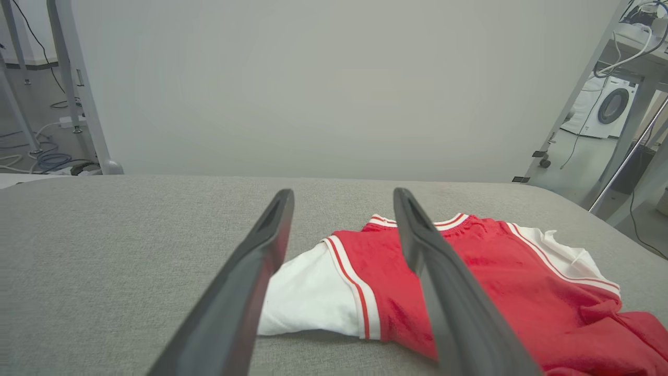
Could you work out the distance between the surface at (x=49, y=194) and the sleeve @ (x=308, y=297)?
roughly 37.9 cm
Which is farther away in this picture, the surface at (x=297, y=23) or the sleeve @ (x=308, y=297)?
The farther one is the surface at (x=297, y=23).
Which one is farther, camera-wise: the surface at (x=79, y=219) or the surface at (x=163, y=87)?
The surface at (x=163, y=87) is deeper.
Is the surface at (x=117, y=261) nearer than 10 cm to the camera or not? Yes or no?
No.
